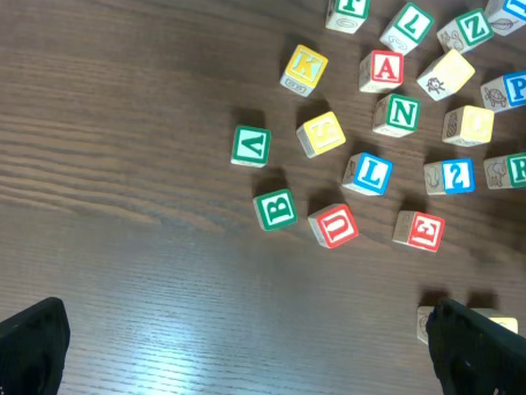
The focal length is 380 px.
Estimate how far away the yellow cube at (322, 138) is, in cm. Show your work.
Actual span ≈ 3.0 cm
Edge pixels: (313, 119), (328, 151)
Apparent span = √((328 - 313)² + (151 - 119)²) = 35 px
Depth = focal length · actual span / apparent span = 380 · 3.0 / 35 = 32.6 cm
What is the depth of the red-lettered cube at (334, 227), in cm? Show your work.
Actual span ≈ 3.4 cm
Edge pixels: (325, 209), (343, 244)
Apparent span = √((343 - 325)² + (244 - 209)²) = 39 px
Depth = focal length · actual span / apparent span = 380 · 3.4 / 39 = 33.1 cm
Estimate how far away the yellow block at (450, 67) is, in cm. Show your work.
Actual span ≈ 3.1 cm
Edge pixels: (441, 58), (465, 82)
Apparent span = √((465 - 441)² + (82 - 58)²) = 34 px
Depth = focal length · actual span / apparent span = 380 · 3.1 / 34 = 34.6 cm
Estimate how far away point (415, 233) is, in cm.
33.0
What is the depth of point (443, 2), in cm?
37.4
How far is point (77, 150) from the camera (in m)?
0.339
